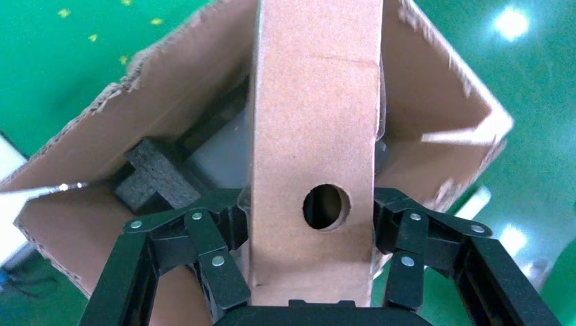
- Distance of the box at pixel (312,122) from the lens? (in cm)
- approximately 11.8 cm
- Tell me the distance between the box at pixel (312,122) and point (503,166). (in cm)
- approximately 58.7 cm
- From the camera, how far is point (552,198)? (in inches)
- approximately 22.5 in
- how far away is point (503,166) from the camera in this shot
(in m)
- approximately 0.553 m
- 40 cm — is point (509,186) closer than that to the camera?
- no
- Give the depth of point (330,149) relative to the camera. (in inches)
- approximately 4.7 in
